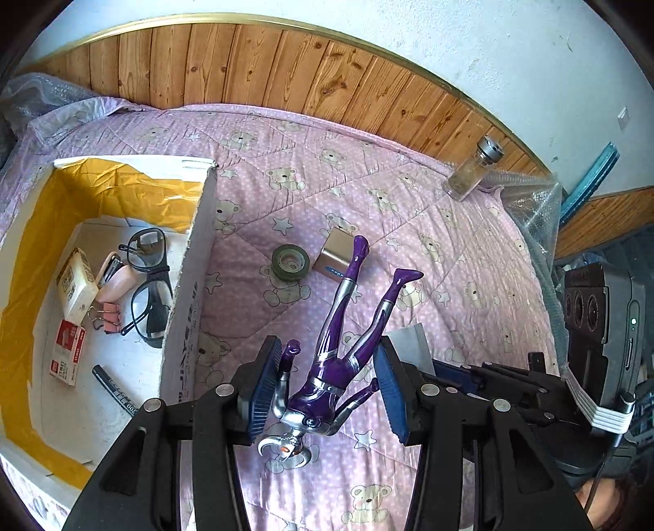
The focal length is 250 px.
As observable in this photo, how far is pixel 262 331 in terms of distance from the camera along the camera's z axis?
0.26 meters

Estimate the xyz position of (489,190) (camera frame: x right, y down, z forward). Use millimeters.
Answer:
(524, -281, 655)

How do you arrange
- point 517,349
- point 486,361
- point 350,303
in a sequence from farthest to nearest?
point 517,349
point 486,361
point 350,303

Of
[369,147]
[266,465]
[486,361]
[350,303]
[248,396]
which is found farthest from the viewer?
[369,147]

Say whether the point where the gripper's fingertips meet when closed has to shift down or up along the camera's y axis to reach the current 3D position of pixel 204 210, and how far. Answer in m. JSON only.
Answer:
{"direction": "up", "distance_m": 0.090}

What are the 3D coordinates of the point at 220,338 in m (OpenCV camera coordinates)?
(-0.112, 0.065, 0.241)

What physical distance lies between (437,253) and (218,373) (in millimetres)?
391

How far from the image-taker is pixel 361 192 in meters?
0.42

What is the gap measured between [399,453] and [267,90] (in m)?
0.66

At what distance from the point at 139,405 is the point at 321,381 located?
0.22 m

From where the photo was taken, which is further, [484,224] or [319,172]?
[484,224]

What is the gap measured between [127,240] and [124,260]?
1.51 inches

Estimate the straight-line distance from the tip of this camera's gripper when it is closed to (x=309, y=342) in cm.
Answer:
15.0

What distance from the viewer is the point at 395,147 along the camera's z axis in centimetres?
53.7

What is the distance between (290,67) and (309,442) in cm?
60.7

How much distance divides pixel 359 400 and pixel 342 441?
16.5 cm

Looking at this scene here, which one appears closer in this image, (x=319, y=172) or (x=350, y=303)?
(x=350, y=303)

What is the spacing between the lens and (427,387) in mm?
77

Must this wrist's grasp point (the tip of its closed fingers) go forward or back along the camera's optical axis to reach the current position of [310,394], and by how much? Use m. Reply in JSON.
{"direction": "back", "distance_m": 0.031}

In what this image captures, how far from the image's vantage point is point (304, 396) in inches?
3.95

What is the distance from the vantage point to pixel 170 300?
0.23m

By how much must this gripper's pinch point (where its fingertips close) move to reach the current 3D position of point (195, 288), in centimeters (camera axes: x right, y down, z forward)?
(-10.7, -2.6, 5.4)

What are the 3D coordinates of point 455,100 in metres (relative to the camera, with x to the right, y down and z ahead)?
(0.301, -0.412, 0.422)

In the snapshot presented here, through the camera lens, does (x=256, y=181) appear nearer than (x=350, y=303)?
No

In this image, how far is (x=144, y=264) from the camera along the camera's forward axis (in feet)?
0.76

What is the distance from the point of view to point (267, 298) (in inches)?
11.00

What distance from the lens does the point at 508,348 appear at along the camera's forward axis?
15.04 inches
